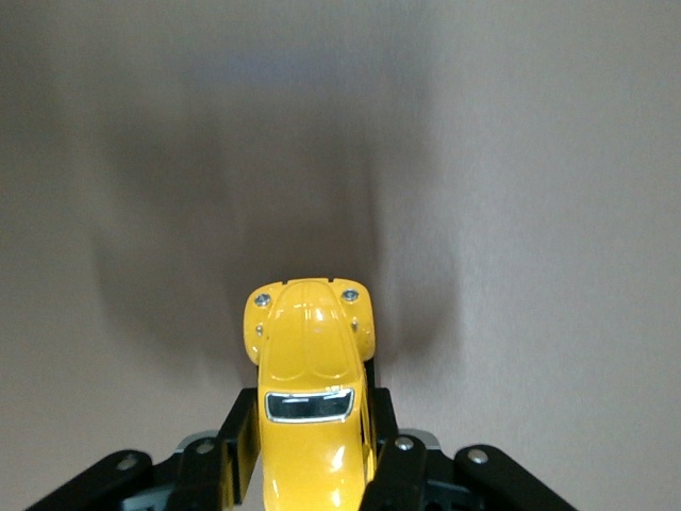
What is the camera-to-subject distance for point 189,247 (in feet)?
0.536

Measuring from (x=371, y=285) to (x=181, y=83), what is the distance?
106 millimetres

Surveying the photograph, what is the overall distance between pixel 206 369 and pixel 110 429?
5.3 centimetres

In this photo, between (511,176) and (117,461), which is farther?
(511,176)

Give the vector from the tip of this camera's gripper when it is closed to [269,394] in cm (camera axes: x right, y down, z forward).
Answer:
(-1.2, -1.7, -3.5)

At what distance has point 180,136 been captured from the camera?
0.514 feet

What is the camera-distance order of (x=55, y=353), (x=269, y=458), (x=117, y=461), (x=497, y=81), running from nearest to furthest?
1. (x=117, y=461)
2. (x=269, y=458)
3. (x=497, y=81)
4. (x=55, y=353)

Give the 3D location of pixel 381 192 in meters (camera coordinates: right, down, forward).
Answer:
(0.015, -0.025, 0.158)

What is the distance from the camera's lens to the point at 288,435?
127 millimetres

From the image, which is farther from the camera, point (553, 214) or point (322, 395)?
point (553, 214)

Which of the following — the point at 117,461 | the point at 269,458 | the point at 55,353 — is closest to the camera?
the point at 117,461

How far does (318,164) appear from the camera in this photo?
157mm

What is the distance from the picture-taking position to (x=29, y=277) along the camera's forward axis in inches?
6.60

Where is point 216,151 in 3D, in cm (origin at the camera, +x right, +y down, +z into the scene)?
(-4.8, -4.0, 15.7)

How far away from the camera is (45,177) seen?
161mm

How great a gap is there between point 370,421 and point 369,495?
2.11 inches

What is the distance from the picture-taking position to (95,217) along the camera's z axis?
16.3 cm

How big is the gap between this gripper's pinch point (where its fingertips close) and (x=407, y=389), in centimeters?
3.8

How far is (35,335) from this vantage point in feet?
0.564

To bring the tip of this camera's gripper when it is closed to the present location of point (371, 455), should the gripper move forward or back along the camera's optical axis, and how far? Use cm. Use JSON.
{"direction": "back", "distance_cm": 3.1}

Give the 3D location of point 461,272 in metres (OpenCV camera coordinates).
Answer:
(0.046, 0.006, 0.162)

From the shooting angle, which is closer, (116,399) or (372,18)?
(372,18)

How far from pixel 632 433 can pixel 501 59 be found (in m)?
0.161

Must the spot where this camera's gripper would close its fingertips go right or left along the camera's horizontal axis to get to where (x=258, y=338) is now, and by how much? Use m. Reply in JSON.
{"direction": "left", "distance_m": 0.018}

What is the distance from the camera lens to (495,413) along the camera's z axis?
0.171 metres

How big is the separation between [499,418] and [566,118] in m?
0.122

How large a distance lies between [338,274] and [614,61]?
12.7 cm
